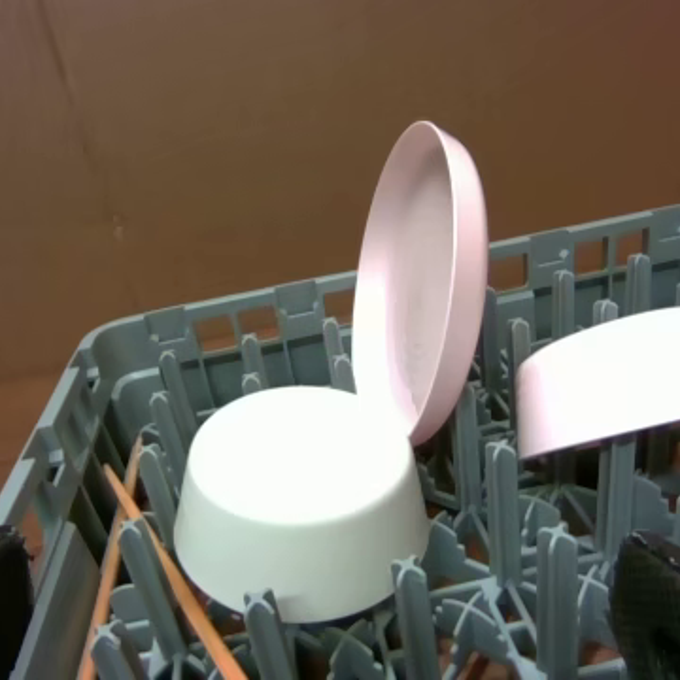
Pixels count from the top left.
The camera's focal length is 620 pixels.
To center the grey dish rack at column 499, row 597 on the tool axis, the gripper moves 82 millimetres right and 155 millimetres down.
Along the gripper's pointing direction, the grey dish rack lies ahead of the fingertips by 135 millimetres.
